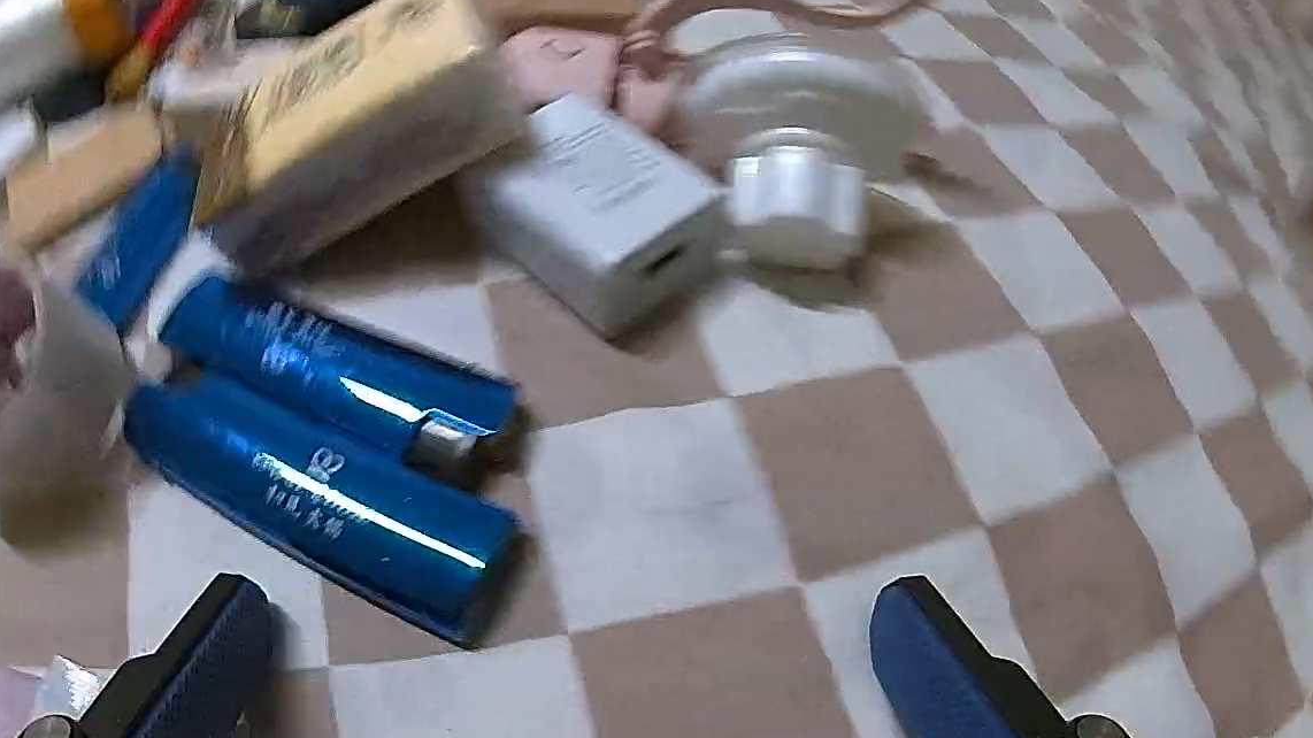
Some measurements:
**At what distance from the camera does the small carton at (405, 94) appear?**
approx. 4.8 inches

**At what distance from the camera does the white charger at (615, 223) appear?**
approx. 5.0 inches

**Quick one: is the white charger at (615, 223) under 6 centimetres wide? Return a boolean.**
true

